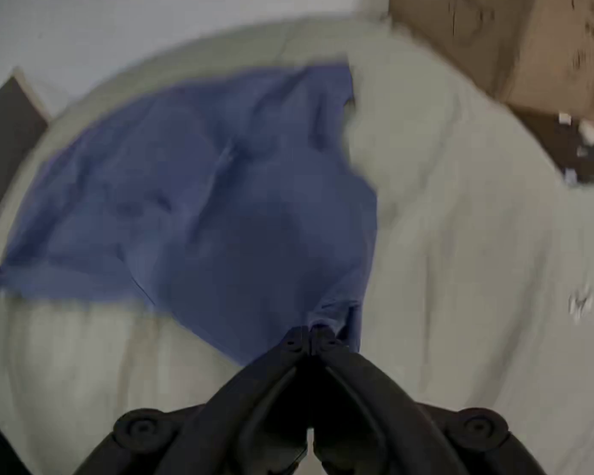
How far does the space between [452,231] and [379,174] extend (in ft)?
0.24

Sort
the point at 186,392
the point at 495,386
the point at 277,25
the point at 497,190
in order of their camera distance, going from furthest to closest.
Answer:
1. the point at 277,25
2. the point at 497,190
3. the point at 186,392
4. the point at 495,386

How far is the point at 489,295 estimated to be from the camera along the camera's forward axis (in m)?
0.13

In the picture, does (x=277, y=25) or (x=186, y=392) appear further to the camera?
(x=277, y=25)

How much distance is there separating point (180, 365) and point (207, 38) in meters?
0.68

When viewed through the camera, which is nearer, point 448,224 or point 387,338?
point 387,338

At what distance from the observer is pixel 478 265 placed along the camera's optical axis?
138 millimetres

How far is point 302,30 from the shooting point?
374 mm

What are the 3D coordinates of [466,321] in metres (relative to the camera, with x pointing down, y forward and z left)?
(0.054, 0.123, -0.107)

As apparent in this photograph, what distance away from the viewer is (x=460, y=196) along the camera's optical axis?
163 millimetres

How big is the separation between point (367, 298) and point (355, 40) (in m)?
0.43

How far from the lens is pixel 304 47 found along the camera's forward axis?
322mm

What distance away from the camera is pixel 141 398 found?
0.13 meters

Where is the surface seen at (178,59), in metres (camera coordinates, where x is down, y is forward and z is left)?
(-0.388, 0.399, 0.268)

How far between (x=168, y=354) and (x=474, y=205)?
10.22 inches

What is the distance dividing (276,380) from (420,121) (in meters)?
0.25

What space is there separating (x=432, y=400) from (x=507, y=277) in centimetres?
10.1

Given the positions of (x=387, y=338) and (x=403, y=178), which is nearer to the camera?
(x=387, y=338)

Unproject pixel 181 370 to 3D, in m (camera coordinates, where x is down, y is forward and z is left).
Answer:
(0.094, 0.143, 0.082)

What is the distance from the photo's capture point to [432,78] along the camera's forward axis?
246 millimetres

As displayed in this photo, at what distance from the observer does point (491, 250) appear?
0.14 metres

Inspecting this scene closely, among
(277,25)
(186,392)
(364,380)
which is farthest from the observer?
(277,25)

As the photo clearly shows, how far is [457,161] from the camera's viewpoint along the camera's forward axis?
0.18 meters
